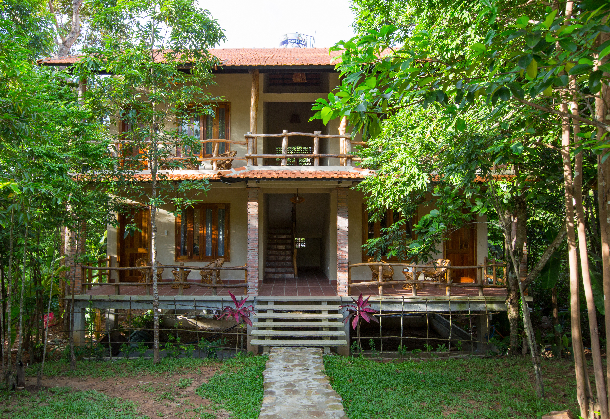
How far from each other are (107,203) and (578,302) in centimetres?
817

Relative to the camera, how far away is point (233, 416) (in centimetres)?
484

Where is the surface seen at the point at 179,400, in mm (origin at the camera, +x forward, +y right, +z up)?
(5477, -1889, -2867)

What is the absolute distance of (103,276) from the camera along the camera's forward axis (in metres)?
11.5

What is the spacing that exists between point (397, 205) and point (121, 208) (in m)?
5.50

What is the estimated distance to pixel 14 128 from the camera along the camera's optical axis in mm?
4250

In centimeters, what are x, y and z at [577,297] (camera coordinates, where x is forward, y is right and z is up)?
(439, 328, -106)

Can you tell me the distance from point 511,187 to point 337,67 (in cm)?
353

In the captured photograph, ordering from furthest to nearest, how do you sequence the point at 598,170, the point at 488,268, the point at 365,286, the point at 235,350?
1. the point at 488,268
2. the point at 365,286
3. the point at 235,350
4. the point at 598,170

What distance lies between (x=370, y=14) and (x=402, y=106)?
5714mm

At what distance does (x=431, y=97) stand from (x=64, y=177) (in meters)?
5.23

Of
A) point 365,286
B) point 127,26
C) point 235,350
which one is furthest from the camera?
point 365,286

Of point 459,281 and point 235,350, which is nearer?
point 235,350

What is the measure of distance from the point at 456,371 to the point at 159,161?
6847 millimetres

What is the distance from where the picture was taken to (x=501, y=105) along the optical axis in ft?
13.3

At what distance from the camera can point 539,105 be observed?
4.64 m

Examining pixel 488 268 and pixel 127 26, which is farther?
pixel 488 268

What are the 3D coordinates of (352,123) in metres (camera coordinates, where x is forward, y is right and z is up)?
(3.51, 0.46, 0.83)

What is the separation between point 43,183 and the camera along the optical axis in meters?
5.00

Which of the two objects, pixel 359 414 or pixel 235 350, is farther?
pixel 235 350

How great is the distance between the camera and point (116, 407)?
5.20 meters

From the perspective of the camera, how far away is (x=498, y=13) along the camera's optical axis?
4578 mm

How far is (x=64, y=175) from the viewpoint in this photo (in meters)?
5.42
